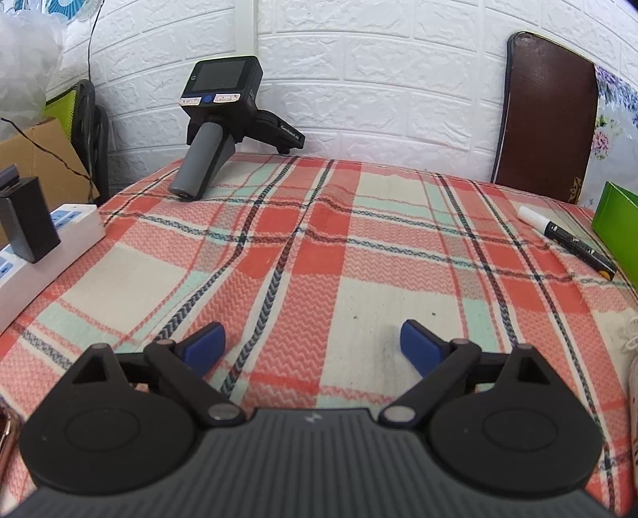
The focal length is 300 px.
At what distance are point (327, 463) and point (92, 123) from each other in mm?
558

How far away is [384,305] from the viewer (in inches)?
6.35

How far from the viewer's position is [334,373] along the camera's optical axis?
4.91 inches

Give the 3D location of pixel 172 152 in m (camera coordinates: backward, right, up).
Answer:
(-0.453, -0.241, 0.181)

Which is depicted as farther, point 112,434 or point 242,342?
point 242,342

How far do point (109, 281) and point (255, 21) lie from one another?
0.38 metres

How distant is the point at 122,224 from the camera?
0.23 meters

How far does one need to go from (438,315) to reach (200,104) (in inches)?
11.65

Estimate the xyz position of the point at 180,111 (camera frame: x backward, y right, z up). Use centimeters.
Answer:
(-41.0, -21.3, 23.7)

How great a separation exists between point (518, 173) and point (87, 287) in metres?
0.52

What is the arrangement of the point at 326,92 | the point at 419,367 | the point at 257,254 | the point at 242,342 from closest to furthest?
1. the point at 419,367
2. the point at 242,342
3. the point at 257,254
4. the point at 326,92

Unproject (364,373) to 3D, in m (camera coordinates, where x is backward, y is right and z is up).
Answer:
(-0.125, 0.024, -0.052)

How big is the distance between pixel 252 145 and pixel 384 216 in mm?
264

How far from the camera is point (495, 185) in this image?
1.164 feet

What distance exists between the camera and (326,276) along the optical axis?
0.18 meters

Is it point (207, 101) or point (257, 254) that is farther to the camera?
point (207, 101)

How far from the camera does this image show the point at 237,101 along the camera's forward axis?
0.27m

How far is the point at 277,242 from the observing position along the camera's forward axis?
21.6 centimetres

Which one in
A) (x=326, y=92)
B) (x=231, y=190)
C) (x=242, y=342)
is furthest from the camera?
(x=326, y=92)

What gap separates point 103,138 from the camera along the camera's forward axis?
0.39 metres

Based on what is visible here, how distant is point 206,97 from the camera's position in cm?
27.2

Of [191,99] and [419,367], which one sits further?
[191,99]

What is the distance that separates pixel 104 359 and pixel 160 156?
0.49m
